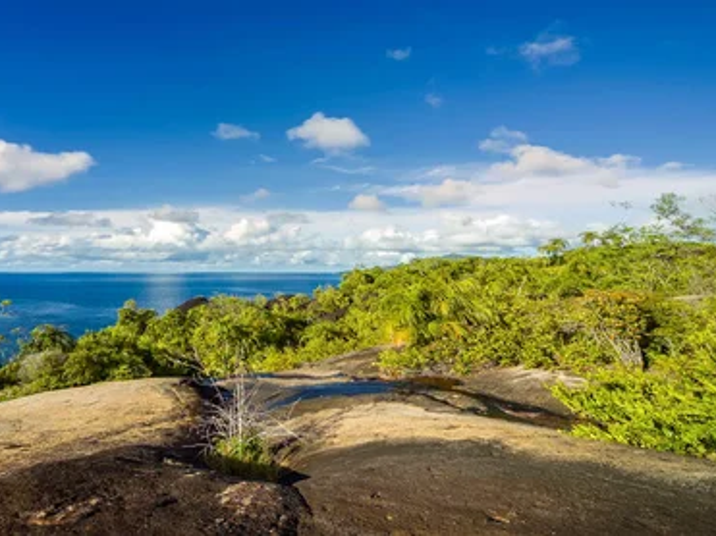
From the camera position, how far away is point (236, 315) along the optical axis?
40585 mm

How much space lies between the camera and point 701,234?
38.2m

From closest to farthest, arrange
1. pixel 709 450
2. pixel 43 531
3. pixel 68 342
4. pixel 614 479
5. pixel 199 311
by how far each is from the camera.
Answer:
1. pixel 43 531
2. pixel 614 479
3. pixel 709 450
4. pixel 68 342
5. pixel 199 311

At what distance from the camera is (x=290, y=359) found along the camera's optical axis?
97.7 feet

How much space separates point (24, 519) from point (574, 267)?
32705 mm

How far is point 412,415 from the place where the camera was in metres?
11.6

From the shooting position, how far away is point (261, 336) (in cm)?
3407

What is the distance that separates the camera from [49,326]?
22988 mm

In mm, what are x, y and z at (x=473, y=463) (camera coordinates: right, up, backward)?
(1559, -2714, -7467)

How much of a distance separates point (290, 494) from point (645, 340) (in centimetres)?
1453

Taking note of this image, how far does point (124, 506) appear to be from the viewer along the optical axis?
5565 mm

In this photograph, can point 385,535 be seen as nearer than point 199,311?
Yes

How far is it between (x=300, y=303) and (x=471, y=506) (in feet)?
133

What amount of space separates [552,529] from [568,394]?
265 inches

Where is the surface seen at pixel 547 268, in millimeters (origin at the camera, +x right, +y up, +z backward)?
(11076, -83, -32813)

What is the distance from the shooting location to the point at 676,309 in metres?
16.7

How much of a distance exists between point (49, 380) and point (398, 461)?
1407cm

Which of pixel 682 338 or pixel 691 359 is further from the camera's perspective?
pixel 682 338

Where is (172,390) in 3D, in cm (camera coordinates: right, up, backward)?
(-534, -353, -1443)

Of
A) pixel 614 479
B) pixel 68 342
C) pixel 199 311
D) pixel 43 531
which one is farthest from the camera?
pixel 199 311

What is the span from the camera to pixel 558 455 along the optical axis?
7827mm

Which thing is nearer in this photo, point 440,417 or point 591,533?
point 591,533

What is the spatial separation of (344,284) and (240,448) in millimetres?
35370
